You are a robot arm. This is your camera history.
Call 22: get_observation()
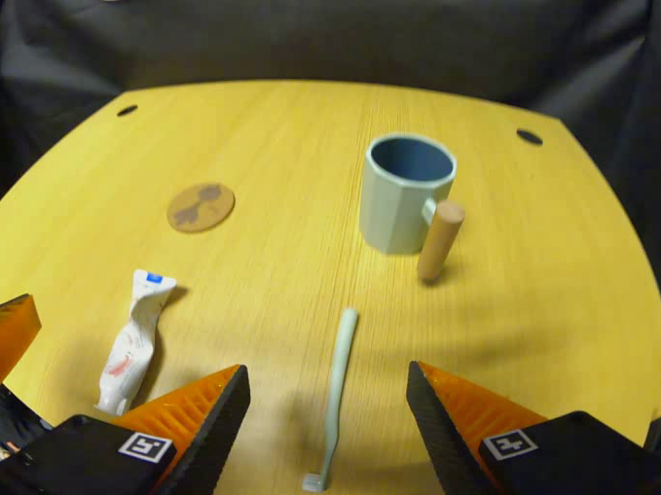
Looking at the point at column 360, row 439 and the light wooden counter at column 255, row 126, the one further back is the light wooden counter at column 255, row 126.
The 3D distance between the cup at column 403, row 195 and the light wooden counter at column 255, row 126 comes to 340 millimetres.
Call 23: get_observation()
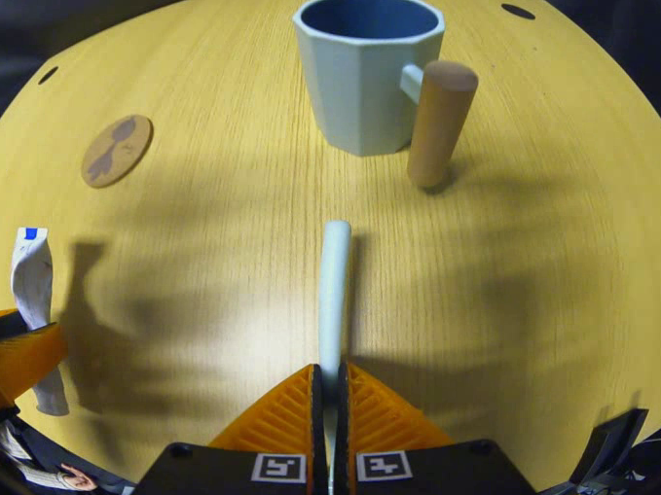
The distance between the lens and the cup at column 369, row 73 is 125 millimetres.
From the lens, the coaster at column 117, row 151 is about 220 millimetres away.
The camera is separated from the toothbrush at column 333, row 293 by 141 millimetres.
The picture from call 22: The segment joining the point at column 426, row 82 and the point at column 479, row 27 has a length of 185 millimetres.
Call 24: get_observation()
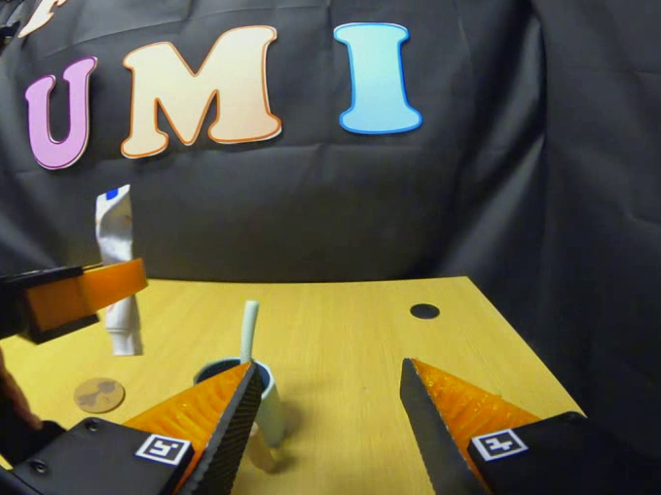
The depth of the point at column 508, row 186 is 639 millimetres.
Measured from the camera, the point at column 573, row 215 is 573 millimetres away.
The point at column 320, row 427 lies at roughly 295 millimetres from the camera.
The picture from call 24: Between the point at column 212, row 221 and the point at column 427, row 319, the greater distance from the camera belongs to the point at column 212, row 221.
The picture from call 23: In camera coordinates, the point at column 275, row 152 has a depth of 207 millimetres.
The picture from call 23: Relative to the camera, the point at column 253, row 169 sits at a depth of 205 millimetres.
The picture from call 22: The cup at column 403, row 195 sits 238 millimetres from the camera.
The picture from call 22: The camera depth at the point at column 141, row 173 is 388 millimetres.
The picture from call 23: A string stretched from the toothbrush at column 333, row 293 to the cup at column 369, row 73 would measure 119 millimetres.
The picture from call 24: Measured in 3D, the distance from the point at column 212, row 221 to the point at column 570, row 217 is 826 millimetres.
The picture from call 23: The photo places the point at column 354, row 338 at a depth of 166 millimetres.
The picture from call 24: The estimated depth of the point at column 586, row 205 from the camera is 525 millimetres.
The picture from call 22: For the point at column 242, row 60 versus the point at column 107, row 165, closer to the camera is the point at column 107, row 165.
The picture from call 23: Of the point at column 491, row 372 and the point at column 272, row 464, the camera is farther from the point at column 491, row 372.
